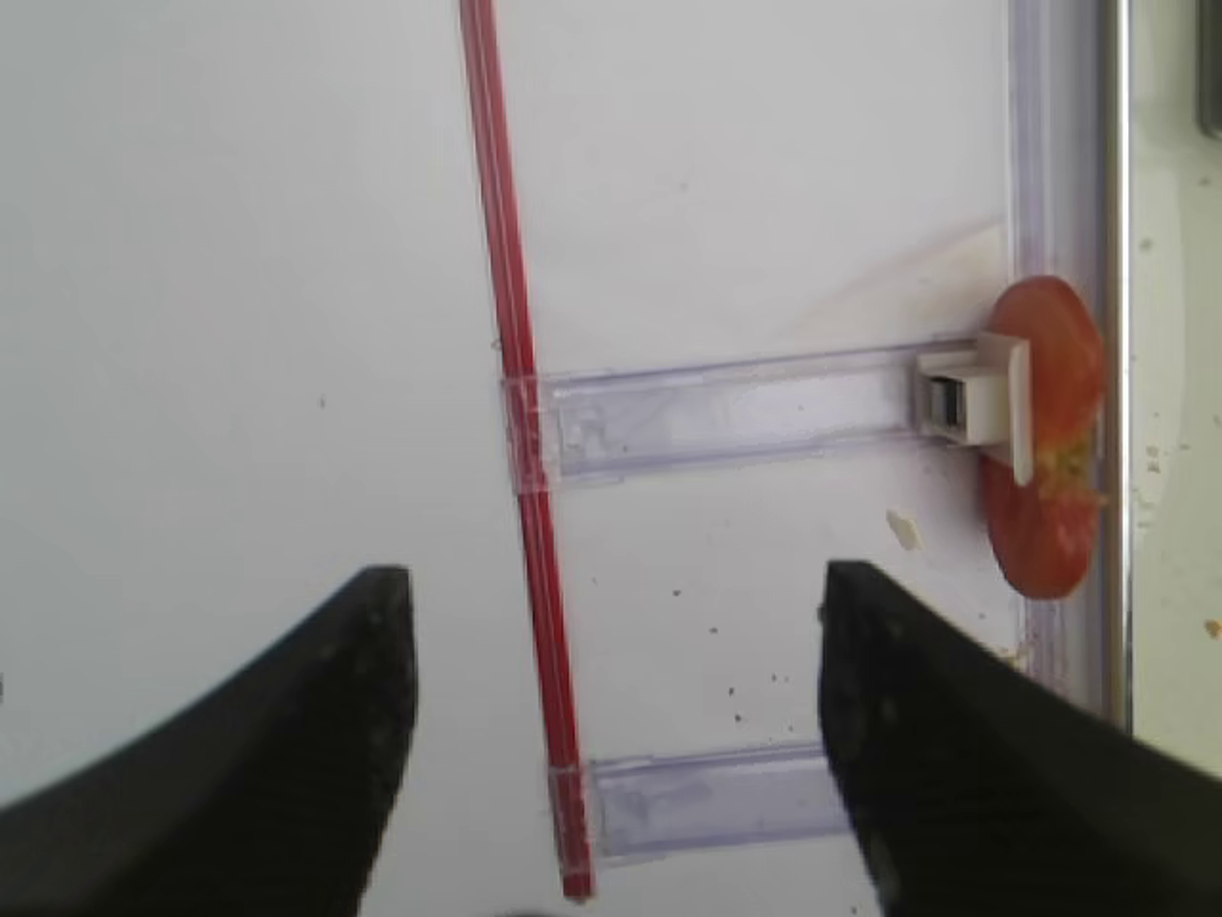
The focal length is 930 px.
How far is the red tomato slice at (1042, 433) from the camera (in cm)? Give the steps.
True span ≈ 9.1 cm
Opposite edges: (1037, 596), (1047, 278)
Span in pixels = √((1047 − 1037)² + (596 − 278)²) = 318 px
Depth = focal length × true span / span in pixels = 930 × 9.1 / 318 = 26.6 cm
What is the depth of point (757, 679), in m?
0.33
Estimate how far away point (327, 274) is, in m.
0.30
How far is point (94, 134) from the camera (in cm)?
29.7
